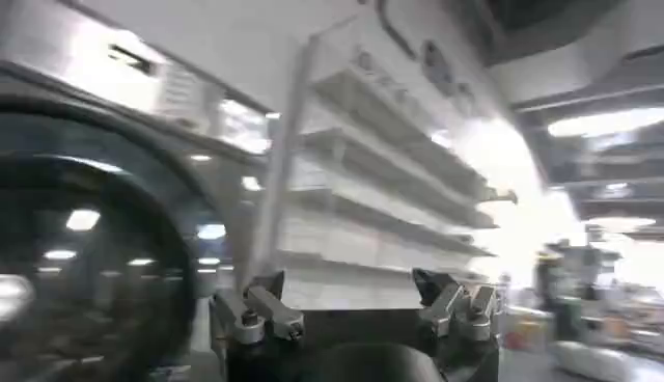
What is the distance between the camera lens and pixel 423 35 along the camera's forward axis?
3191 millimetres

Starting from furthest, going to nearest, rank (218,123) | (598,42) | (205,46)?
(598,42)
(205,46)
(218,123)

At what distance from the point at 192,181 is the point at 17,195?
0.239 meters

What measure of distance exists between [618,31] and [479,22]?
1.545m

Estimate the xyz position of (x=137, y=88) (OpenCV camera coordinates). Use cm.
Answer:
(-31.5, -17.2, 54.0)

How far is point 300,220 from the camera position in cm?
192.5

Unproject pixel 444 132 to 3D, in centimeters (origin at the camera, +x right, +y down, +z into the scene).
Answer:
(110.4, -66.5, 349.4)

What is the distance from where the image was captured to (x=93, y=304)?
54.6 cm

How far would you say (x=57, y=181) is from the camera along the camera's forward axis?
49.2cm

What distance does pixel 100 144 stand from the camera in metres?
0.516

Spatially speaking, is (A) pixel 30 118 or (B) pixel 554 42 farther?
(B) pixel 554 42

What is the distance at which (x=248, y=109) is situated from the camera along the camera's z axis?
71.0cm

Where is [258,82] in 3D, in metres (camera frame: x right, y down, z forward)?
(-0.415, -0.618, 1.843)

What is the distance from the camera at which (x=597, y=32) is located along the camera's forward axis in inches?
147.87

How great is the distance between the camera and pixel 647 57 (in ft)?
14.497

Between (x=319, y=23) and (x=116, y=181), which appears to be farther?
(x=319, y=23)

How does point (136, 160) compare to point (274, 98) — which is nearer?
point (136, 160)

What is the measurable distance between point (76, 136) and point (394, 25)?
2.820 metres

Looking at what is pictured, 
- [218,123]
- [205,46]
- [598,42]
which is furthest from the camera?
[598,42]

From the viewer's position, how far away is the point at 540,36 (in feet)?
13.273

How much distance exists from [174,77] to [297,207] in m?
1.370

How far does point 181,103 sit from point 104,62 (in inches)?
4.83

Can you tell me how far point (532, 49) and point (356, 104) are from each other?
3.182 metres
